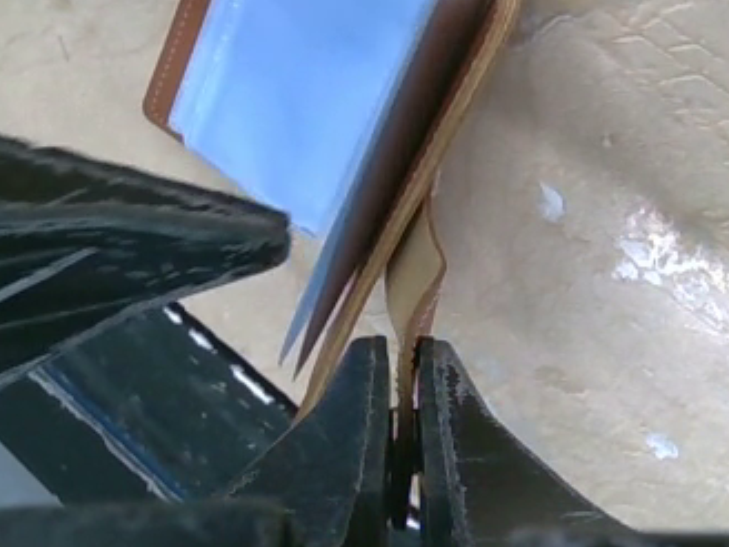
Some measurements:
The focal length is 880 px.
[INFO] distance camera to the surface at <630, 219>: 21cm
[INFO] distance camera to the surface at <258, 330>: 28cm
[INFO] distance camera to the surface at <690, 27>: 19cm
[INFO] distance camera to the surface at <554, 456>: 24cm
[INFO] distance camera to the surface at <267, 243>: 15cm
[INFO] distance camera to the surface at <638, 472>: 23cm
